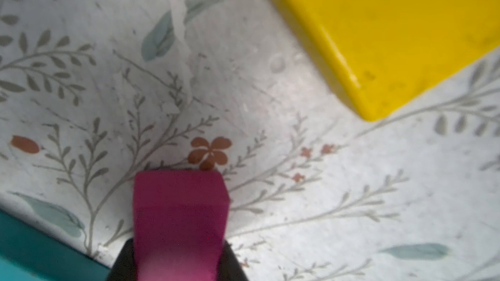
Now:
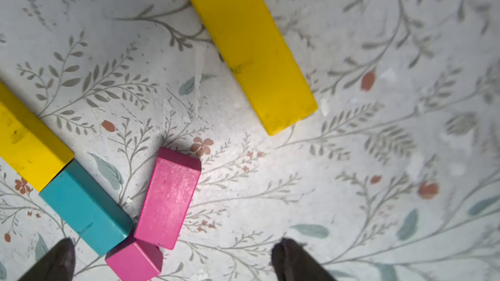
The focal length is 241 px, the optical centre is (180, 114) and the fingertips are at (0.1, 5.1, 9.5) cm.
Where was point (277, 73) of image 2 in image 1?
out of view
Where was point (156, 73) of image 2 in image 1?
[83, 20]
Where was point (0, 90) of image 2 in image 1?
out of view
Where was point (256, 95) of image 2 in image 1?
[338, 32]
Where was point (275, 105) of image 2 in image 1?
[391, 49]
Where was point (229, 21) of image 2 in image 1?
out of view
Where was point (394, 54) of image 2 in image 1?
out of view
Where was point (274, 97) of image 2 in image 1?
[391, 25]
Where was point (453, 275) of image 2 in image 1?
out of view
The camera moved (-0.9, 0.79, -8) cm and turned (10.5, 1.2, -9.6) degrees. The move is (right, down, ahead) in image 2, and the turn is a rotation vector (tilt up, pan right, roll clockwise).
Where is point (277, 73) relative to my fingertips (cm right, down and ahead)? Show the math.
Match in image 1: out of view, so can't triangulate
Depth by eye ≈ 12.6 cm
Right of the camera = (x - centre x) · depth / focal length = (277 - 180) · 12.6 / 241 = 5.1 cm
Down from the camera = (y - centre y) · depth / focal length = (73 - 114) · 12.6 / 241 = -2.1 cm
From the fingertips = (right, down, depth) - fingertips = (5.1, -2.1, 12.6) - (0.1, 5.1, 9.5) = (5.0, -7.2, 3.1) cm
Would closing now pinch that exact spot? no
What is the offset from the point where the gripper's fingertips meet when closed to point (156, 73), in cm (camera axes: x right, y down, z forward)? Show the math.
Match in image 1: (83, 20)
Lens distortion: small
With the camera's turn undone = (83, 20) rotated by (-10.5, -1.2, 9.6) degrees = (96, 53)
Parallax in x = 96 - 156 = -60 px
Pixels from centre = 96 - 180 = -84 px
Depth = (focal length · move right - pixels from centre · move ahead) / parallax = (241 · (-0.9) - (-84) · (-8)) / (-60) = (-216.9 - 672) / (-60) = -888.9 / (-60) = 14.8 cm
Right of the camera ≈ -1.5 cm
Down from the camera ≈ -2.3 cm
From the fingertips = (right, down, depth) - fingertips = (-1.5, -2.3, 14.8) - (0.1, 5.1, 9.5) = (-1.6, -7.4, 5.3) cm
Would closing now pinch that exact spot? no
